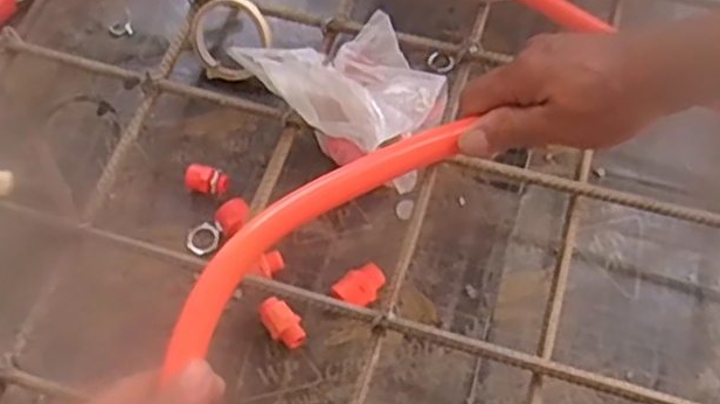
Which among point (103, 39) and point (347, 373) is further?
point (103, 39)

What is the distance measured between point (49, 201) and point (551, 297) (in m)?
0.508

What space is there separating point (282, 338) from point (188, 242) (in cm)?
14.4

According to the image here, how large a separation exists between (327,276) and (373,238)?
6.0 cm

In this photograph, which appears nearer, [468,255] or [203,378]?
[203,378]

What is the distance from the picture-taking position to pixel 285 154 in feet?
2.592

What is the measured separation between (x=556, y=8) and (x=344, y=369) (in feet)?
1.283

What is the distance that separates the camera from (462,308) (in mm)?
763

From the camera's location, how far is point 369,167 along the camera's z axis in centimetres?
49.0

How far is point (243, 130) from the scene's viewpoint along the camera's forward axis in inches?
34.35

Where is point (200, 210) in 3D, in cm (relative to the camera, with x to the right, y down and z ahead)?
(-16.7, 0.9, 81.9)

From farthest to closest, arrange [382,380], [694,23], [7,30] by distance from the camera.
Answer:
[7,30], [382,380], [694,23]

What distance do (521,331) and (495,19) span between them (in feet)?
1.247

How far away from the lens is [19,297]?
778mm

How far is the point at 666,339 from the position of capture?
0.749m

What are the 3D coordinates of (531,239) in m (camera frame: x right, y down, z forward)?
(0.172, 0.038, 0.789)

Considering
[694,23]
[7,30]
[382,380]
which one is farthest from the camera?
[7,30]

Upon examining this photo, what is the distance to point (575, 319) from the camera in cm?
76.0

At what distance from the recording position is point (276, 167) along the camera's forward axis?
2.588ft

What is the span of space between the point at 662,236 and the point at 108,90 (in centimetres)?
62.3

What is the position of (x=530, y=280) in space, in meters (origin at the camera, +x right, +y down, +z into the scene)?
(0.167, 0.077, 0.768)

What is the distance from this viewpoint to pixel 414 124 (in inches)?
30.11
